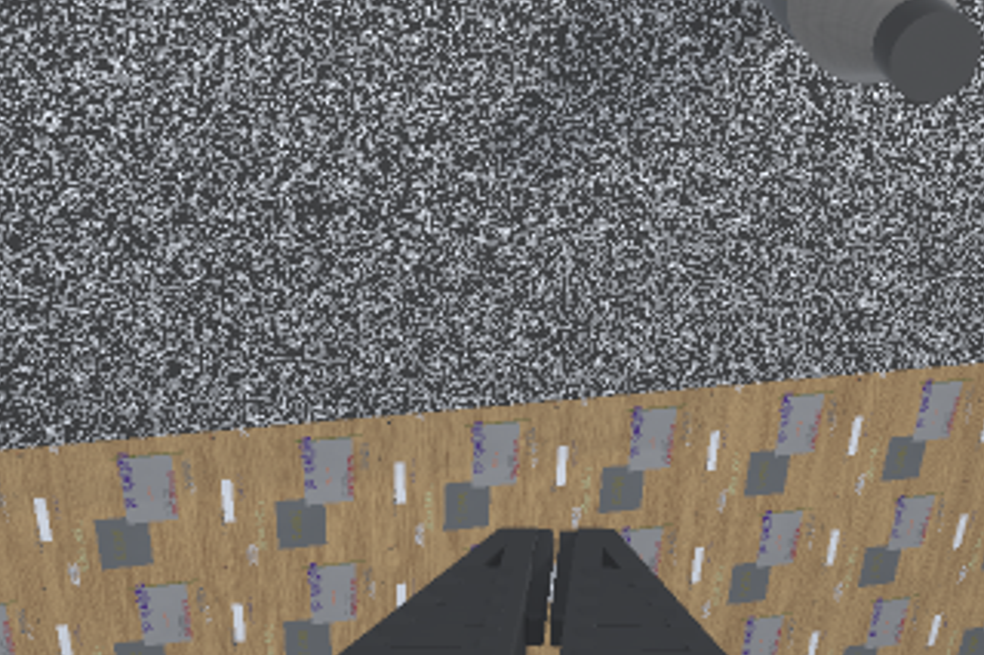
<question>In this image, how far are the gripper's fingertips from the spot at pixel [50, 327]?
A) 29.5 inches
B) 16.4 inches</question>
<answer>B</answer>
